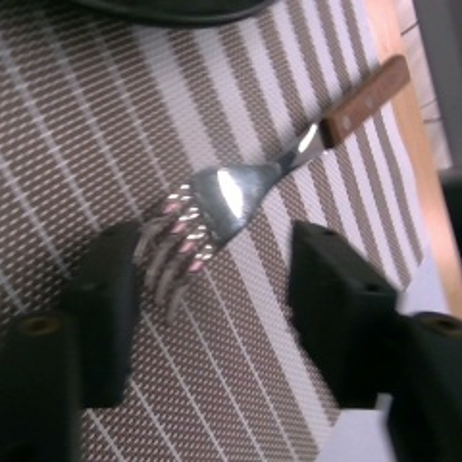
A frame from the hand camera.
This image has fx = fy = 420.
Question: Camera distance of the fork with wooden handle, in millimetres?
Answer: 123 mm

